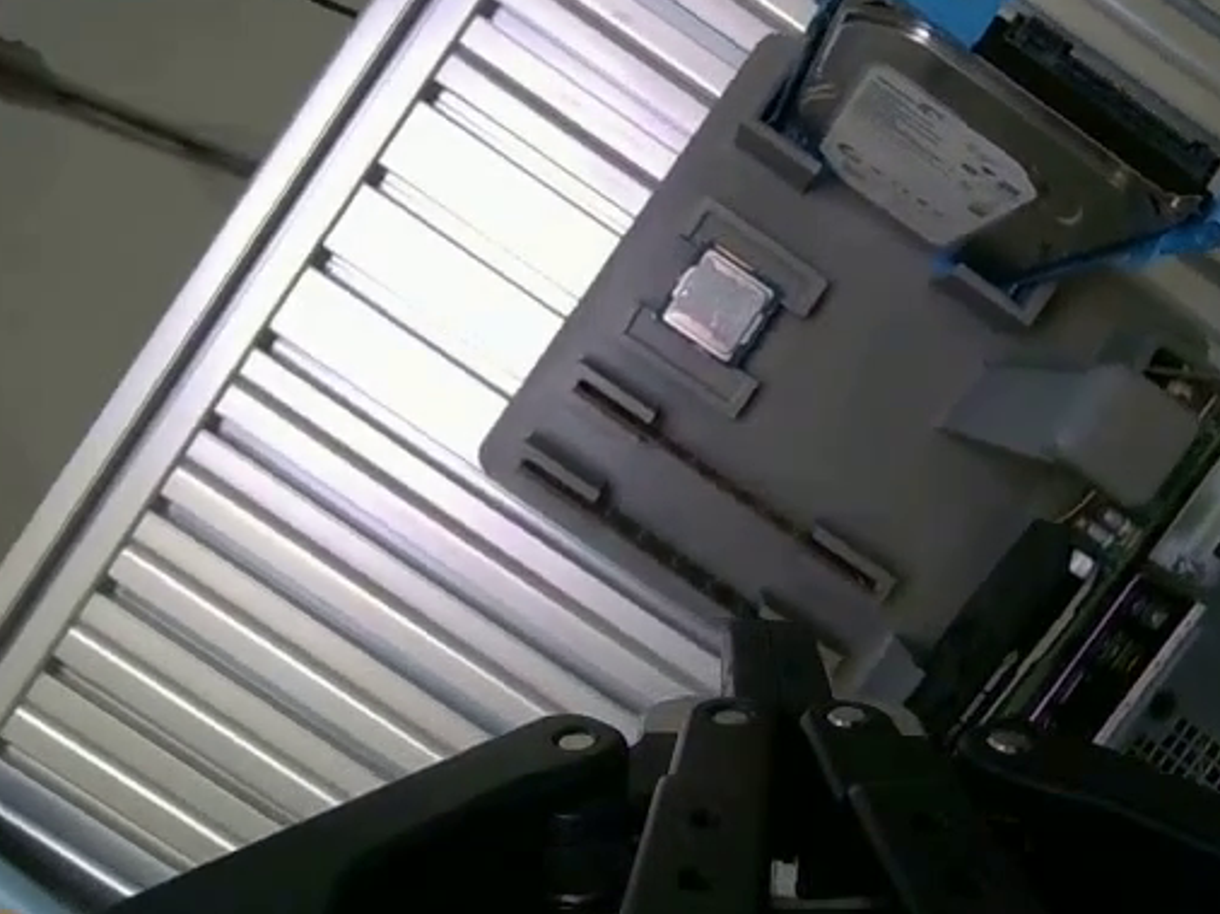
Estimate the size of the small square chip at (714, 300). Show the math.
Actual size ≈ 3.5 cm
Edge pixels: (680, 277), (757, 331)
Size in pixels = sqrt((757 - 680)^2 + (331 - 277)^2) = 94 px
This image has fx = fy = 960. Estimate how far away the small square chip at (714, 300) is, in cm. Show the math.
Depth = focal length * actual size / size in pixels = 960 * 3.5 / 94 = 35.7 cm
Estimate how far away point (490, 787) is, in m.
0.099
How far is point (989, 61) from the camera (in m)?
0.220
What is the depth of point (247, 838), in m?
0.386
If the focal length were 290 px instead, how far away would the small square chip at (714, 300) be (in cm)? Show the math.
Depth = focal length * actual size / size in pixels = 290 * 3.5 / 94 = 10.8 cm
